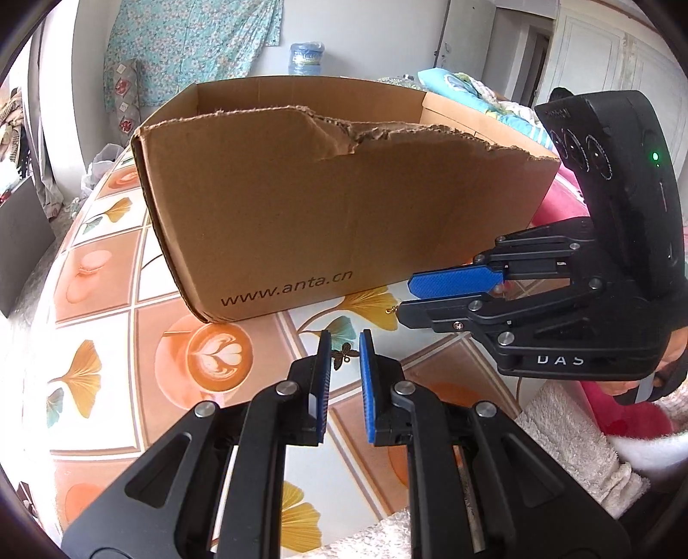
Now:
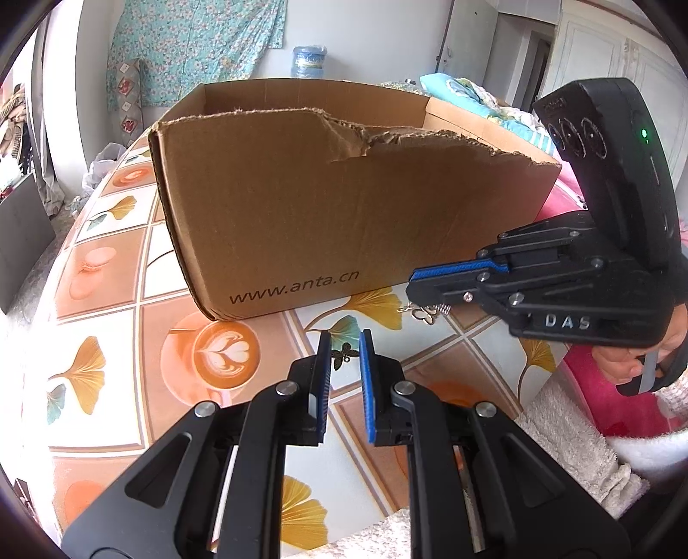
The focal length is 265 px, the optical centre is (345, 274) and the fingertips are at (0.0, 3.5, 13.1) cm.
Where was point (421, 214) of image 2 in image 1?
[415, 213]
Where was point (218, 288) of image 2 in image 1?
[209, 290]
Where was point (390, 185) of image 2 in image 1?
[381, 184]
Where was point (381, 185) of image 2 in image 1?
[371, 184]
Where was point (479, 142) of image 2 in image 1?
[474, 137]
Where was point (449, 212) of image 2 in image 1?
[445, 210]
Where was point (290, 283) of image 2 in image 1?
[281, 284]
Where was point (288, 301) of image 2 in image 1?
[280, 302]
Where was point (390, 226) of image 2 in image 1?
[383, 226]
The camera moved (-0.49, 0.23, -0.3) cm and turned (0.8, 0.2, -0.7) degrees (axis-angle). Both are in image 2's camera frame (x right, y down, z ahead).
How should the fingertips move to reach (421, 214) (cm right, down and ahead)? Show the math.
Match in image 1: (415, 213)
Lens distortion: small
Corrected for the turn = (415, 213) rotated by (-0.8, -0.2, 0.7) degrees = (415, 218)
Shift in x = 415 - 421 = -6 px, too small to triangulate
Depth: about 14.6 cm
Right of the camera: about 4.4 cm
Down from the camera: about -3.5 cm
From the fingertips = (right, down, depth) - fingertips = (4.4, -3.5, 14.6) - (0.0, 3.5, 13.1) = (4.4, -7.0, 1.5) cm
Between the fingers? no
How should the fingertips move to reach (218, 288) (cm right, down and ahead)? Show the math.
Match in image 1: (209, 290)
Lens distortion: too large to triangulate
Depth: about 12.7 cm
Right of the camera: about -6.6 cm
Down from the camera: about 0.7 cm
From the fingertips = (right, down, depth) - fingertips = (-6.6, 0.7, 12.7) - (0.0, 3.5, 13.1) = (-6.6, -2.8, -0.4) cm
Between the fingers? no
